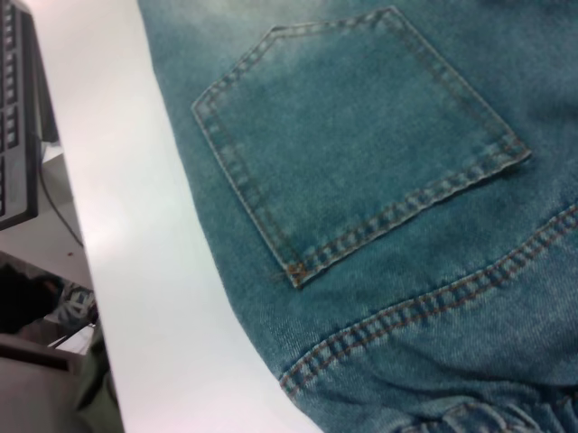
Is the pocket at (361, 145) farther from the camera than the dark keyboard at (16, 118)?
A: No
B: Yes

A

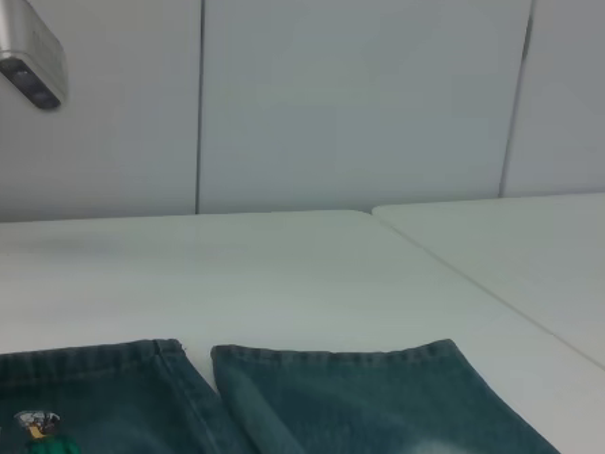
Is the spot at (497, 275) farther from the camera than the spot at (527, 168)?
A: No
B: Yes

A

